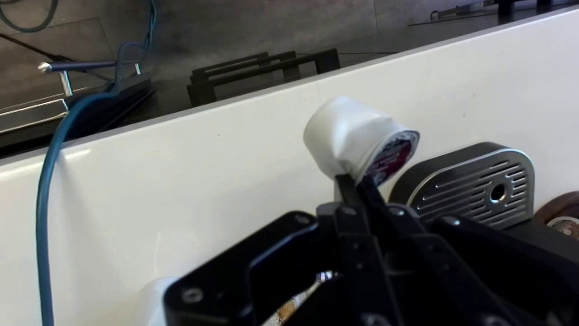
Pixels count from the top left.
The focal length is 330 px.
[INFO] estimated width of the white container @ x=360, y=145: 1.5 inches.
[INFO] camera range to the white container @ x=360, y=145: 6.3 inches.
[INFO] longest extent of the white container @ x=360, y=145: 2.2 inches.
